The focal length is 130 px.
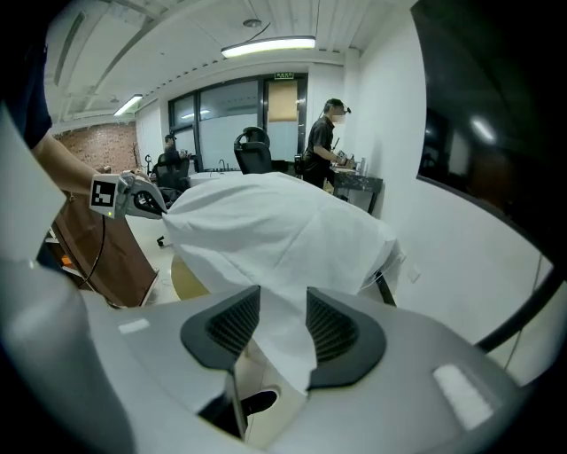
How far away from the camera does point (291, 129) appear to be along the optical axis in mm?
2429

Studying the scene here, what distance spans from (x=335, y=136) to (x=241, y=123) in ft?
6.49

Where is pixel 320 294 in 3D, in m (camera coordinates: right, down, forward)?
(0.027, 0.055, 0.091)

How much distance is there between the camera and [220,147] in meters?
2.73

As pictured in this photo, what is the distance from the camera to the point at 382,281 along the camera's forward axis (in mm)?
989

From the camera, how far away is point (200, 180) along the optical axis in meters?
2.33

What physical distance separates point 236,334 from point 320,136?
5.017 ft

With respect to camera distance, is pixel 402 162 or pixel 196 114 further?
pixel 196 114

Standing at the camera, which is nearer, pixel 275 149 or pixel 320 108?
pixel 320 108

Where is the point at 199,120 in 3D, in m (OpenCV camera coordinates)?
(-2.057, -2.474, 2.446)

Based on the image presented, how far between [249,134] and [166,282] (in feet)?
4.88

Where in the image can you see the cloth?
[283,239]

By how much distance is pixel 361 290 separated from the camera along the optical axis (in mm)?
1010

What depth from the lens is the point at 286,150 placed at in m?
2.67

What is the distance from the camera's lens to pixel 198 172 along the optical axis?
3.05 meters

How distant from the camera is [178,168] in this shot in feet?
4.75

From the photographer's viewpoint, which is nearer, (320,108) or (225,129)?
(320,108)

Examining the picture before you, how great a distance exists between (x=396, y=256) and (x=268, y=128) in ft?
9.98
